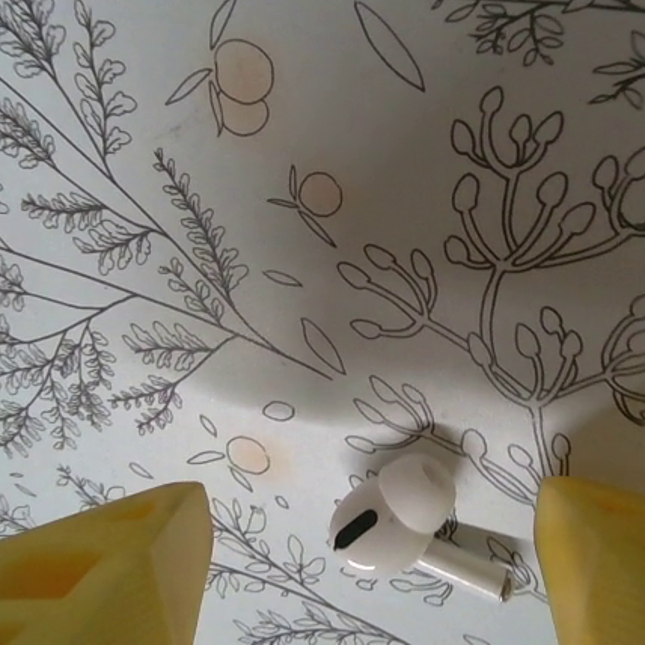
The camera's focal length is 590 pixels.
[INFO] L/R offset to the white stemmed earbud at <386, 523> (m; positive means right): 0.002
